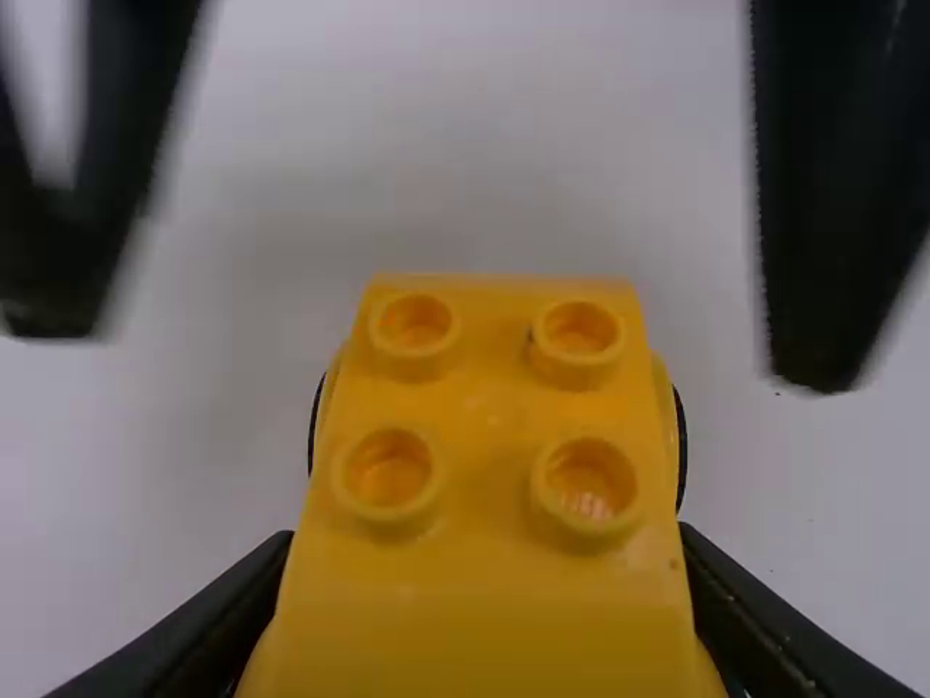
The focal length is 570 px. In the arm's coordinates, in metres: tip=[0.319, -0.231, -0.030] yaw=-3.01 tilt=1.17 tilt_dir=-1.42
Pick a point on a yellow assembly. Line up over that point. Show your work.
Yellow assembly: at (474, 509)
Going straight down, the gripper lands at: (480, 560)
Offset right in the picture ≈ 0.000 m
Offset up in the picture ≈ -0.007 m, ignoring height (the point only appears above the landing spot because of the viewpoint)
Picture right, in the arm's axes = (cos(yaw), sin(yaw)) = (cos(-3.01), sin(-3.01)) = (-0.991, -0.131)
Picture up, in the arm's axes = (-sin(yaw), cos(yaw)) = (0.131, -0.991)
Move = offset right × picture right + offset up × picture up = 0.000 × (-0.991, -0.131) + (-0.007) × (0.131, -0.991) = (-0.001, 0.007) m
Goal = tip + move = (0.319, -0.231) + (-0.001, 0.007) = (0.318, -0.224) m
Length of the move = √((-0.001)² + 0.007²) = 0.007 m
Already lined up (within 0.02 m)? 0.007 < 0.02, so yes
